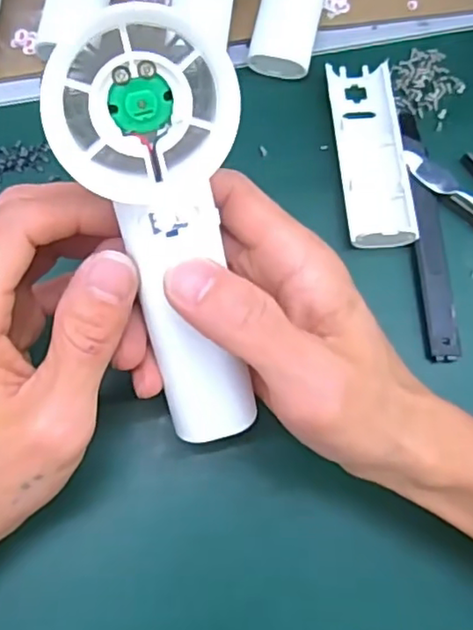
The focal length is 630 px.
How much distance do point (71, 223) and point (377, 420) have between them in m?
0.123

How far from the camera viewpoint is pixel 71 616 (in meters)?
0.276

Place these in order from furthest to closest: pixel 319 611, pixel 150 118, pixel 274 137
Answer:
pixel 274 137, pixel 319 611, pixel 150 118

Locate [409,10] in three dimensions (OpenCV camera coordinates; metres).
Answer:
(0.102, -0.179, 0.356)

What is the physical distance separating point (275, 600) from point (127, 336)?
0.139m

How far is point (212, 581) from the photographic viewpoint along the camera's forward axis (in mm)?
284

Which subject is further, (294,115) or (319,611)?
(294,115)

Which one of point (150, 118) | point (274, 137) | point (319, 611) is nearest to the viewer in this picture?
point (150, 118)

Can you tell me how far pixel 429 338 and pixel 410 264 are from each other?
0.038 meters

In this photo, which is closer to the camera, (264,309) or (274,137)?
(264,309)

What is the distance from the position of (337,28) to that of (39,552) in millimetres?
316

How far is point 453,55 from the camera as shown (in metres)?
0.352

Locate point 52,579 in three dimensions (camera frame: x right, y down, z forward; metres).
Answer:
(-0.080, 0.113, 0.280)

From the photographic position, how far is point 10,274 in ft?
0.674

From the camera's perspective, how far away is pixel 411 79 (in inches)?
13.64

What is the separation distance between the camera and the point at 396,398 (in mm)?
224

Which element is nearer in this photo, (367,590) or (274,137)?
(367,590)

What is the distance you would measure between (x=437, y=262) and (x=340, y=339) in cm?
12.7

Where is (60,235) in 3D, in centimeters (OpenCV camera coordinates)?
(-6.1, -2.7, 21.3)

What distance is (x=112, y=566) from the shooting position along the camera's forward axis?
28.1 centimetres

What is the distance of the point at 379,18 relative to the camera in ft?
1.171

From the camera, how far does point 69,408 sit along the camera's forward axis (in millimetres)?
207

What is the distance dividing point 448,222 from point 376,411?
14.5 cm
